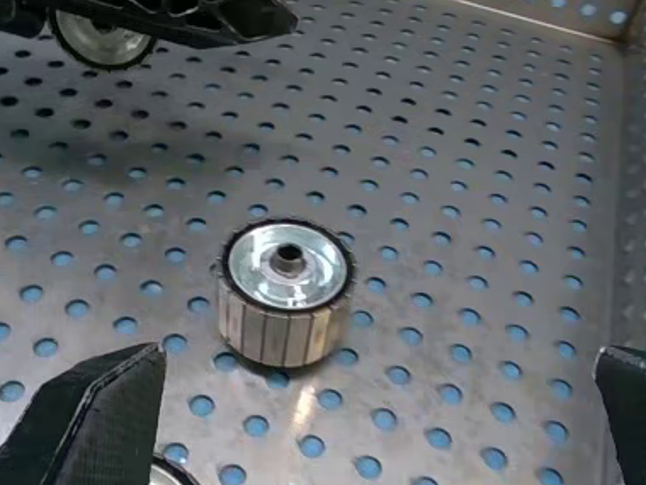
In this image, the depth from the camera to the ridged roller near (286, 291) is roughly 16.9 centimeters.
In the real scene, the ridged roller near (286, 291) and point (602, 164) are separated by 16.3 centimeters, point to point.
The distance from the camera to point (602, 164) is 27.0 centimeters.
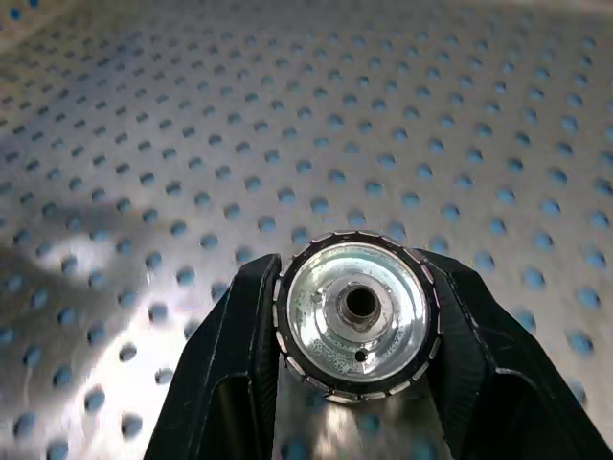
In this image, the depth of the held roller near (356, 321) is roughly 8.0 centimeters.
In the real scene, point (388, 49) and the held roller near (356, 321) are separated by 16.0 centimeters, point to point.
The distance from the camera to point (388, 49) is 19.0 centimeters.
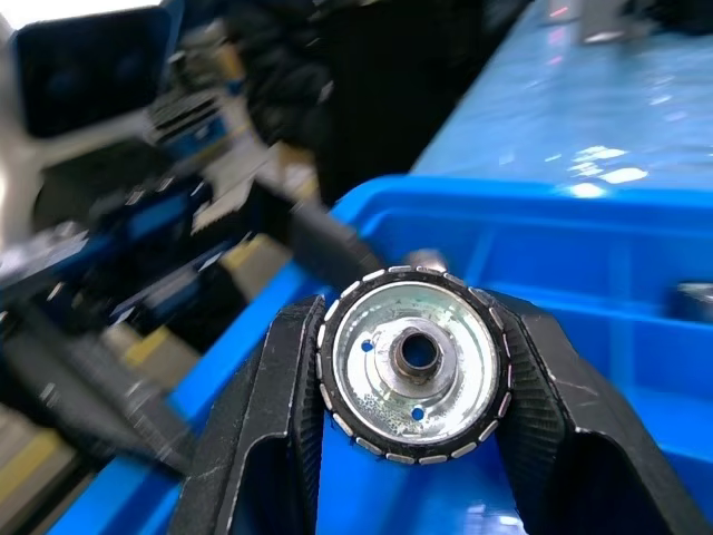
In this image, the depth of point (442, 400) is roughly 7.7 centimeters.
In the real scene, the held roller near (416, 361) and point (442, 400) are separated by 0.9 centimeters, point to point.
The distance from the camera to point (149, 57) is 11.8 centimeters.
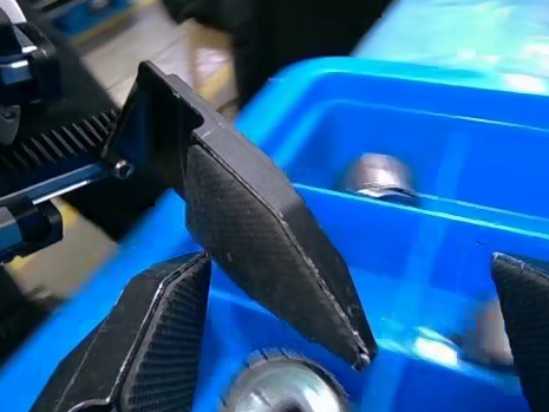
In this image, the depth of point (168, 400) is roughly 7.4 centimeters.
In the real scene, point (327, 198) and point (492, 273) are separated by 5.9 centimeters, point to point.
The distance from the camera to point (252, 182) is 9.0 centimeters.
